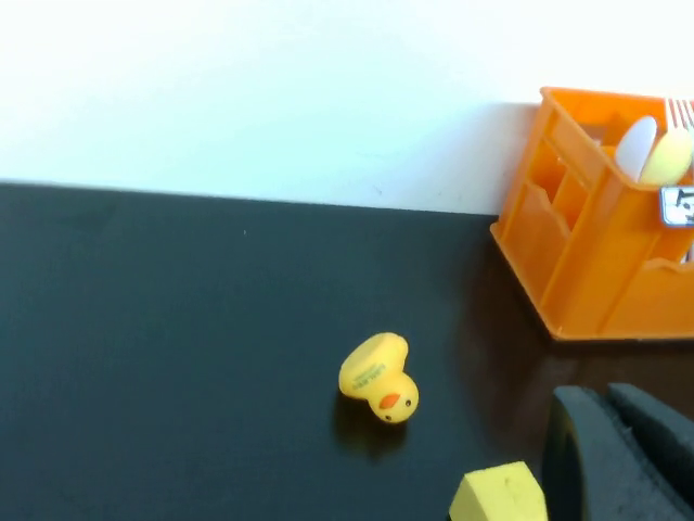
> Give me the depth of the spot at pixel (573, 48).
0.521 m.
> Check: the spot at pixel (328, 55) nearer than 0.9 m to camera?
Yes.
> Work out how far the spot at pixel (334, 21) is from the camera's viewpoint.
0.483 m.
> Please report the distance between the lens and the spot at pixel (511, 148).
0.576 m.
